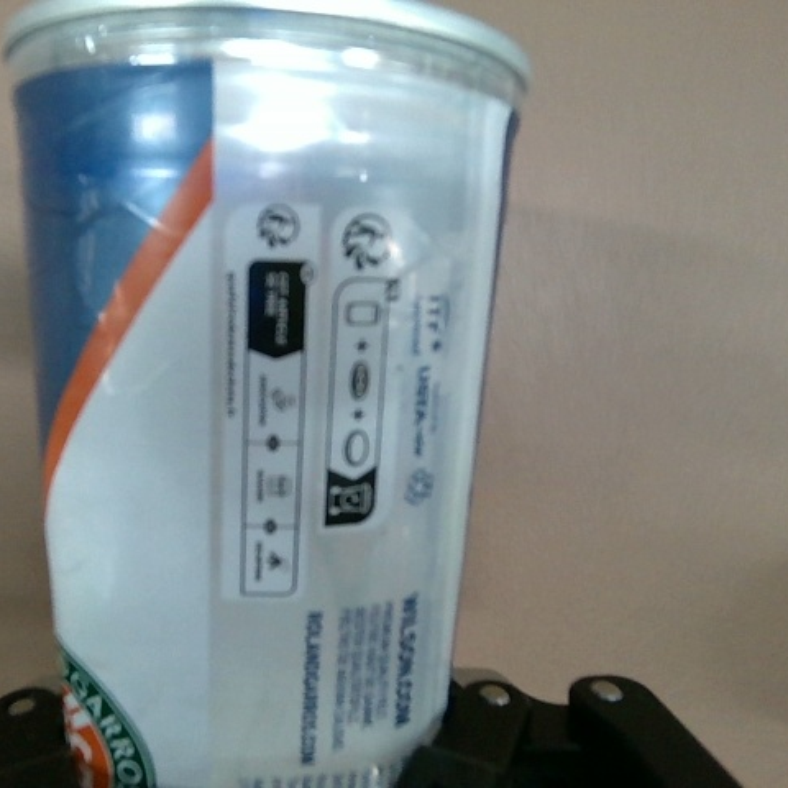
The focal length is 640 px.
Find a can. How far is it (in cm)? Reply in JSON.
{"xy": [266, 181], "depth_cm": 7.4}
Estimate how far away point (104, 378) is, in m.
0.079
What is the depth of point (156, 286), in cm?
7.6
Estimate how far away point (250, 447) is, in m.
0.079
